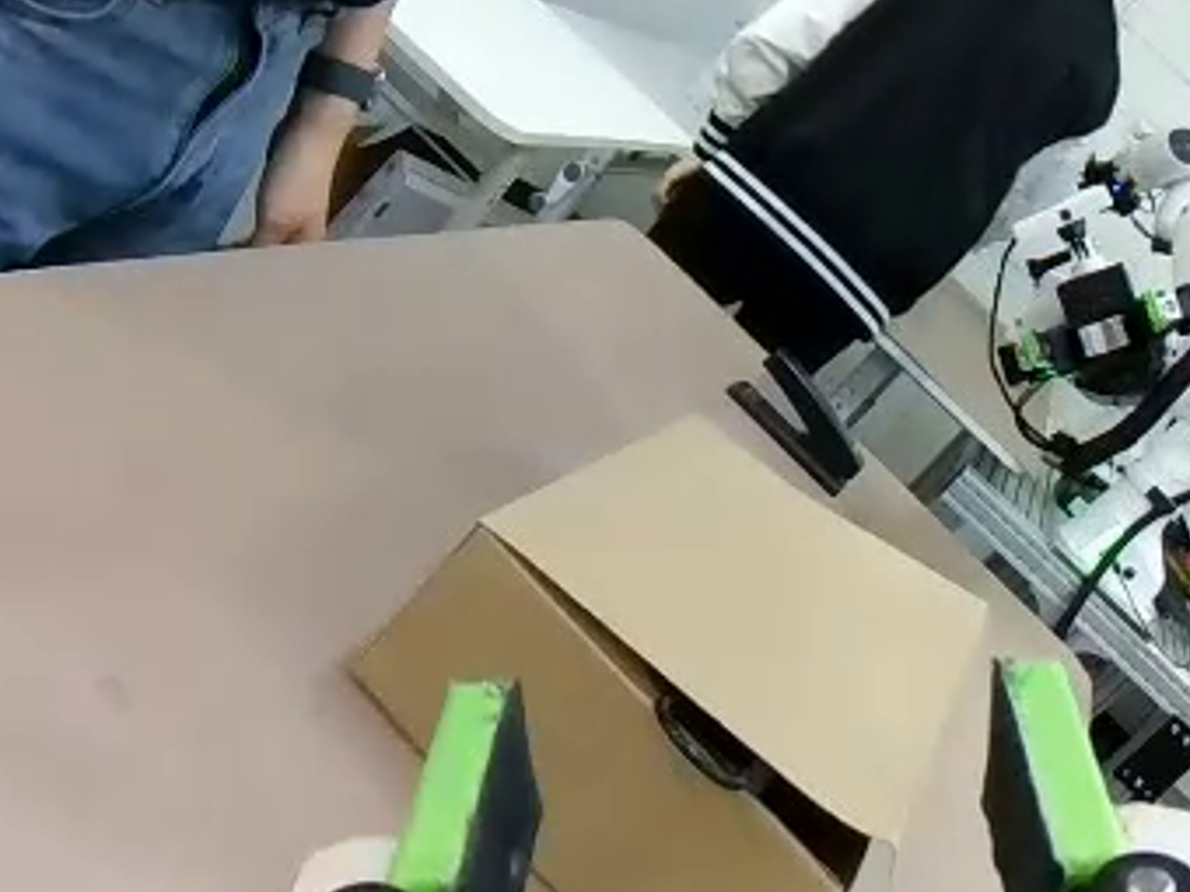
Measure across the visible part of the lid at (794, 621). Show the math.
Actual span ~ 18.9 cm
Edges: (595, 466), (940, 734)
Apparent span = sqrt((940 - 595)**2 + (734 - 466)**2) = 437 px
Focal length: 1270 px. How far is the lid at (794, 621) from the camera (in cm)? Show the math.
Depth = focal length * actual span / apparent span = 1270 * 18.9 / 437 = 54.9 cm
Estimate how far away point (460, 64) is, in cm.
117.6
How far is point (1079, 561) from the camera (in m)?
1.906
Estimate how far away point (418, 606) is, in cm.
43.9
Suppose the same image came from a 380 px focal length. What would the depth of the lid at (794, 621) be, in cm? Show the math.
Depth = focal length * actual span / apparent span = 380 * 18.9 / 437 = 16.4 cm
